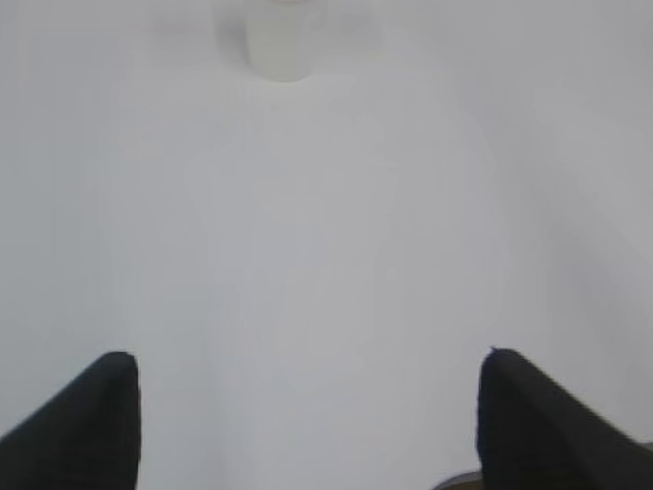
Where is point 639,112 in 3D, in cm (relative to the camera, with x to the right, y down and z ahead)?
(24.5, -10.4, 55.1)

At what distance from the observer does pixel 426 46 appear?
1.879 feet

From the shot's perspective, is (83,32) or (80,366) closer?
(80,366)

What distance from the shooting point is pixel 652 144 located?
0.530m

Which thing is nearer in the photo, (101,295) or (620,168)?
(101,295)

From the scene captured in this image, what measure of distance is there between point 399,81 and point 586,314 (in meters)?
0.228

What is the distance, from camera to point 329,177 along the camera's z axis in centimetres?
47.3

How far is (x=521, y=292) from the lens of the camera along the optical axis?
1.423 feet

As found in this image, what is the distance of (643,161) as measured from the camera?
51.7cm

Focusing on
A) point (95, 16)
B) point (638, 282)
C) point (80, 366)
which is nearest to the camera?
point (80, 366)

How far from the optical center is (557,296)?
43.5cm

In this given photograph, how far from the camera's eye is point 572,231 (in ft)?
1.539

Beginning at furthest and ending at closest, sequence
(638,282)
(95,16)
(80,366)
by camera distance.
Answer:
(95,16) > (638,282) > (80,366)

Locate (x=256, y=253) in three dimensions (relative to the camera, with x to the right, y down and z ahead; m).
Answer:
(-0.044, 0.005, 0.427)

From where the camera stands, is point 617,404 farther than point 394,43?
No

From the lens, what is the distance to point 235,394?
0.371 m

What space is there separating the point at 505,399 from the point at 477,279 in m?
0.336

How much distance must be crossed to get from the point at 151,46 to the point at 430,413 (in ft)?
1.153

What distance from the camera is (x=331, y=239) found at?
44.1 cm

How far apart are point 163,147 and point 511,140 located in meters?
0.255

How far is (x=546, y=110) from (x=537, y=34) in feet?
0.323

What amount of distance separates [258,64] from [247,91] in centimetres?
2.4

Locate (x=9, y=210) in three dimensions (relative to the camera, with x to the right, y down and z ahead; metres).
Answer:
(-0.199, -0.022, 0.425)
